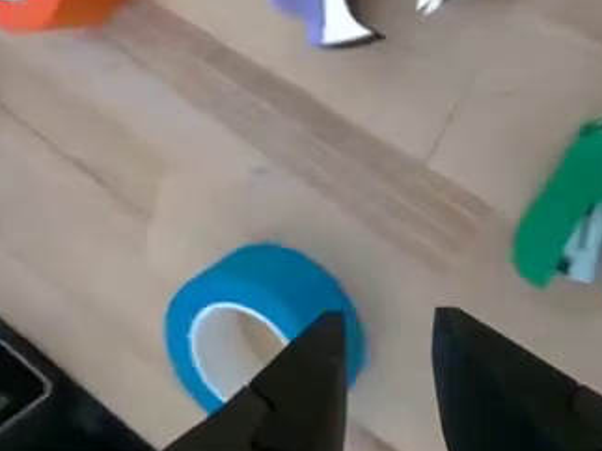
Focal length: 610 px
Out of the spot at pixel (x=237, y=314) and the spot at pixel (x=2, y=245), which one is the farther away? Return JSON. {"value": "spot at pixel (x=2, y=245)"}
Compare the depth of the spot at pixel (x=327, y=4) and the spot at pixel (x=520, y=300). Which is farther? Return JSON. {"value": "spot at pixel (x=520, y=300)"}
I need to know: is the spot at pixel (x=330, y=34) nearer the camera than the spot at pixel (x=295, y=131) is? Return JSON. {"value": true}
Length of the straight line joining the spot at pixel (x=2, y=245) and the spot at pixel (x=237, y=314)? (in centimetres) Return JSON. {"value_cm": 15.0}
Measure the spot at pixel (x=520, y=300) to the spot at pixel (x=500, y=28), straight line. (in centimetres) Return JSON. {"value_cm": 7.3}
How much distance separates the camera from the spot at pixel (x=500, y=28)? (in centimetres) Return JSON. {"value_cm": 14.2}
